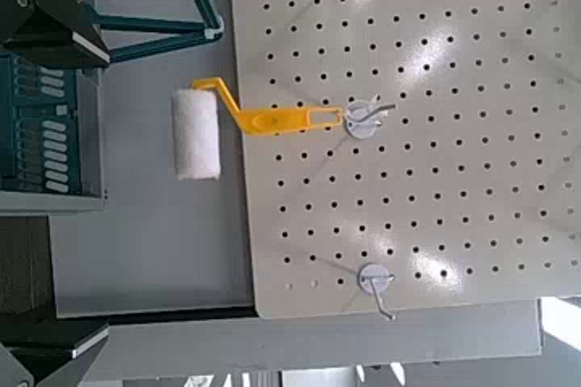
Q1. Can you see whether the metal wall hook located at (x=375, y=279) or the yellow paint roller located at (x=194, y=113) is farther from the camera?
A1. My answer is the metal wall hook.

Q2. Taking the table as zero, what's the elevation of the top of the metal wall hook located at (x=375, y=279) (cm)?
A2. Its top is 6.3cm up.

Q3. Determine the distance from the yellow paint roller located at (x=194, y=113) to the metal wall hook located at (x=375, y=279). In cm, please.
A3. About 25.9cm.

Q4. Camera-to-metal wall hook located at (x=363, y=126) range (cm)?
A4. 38.7cm or so.

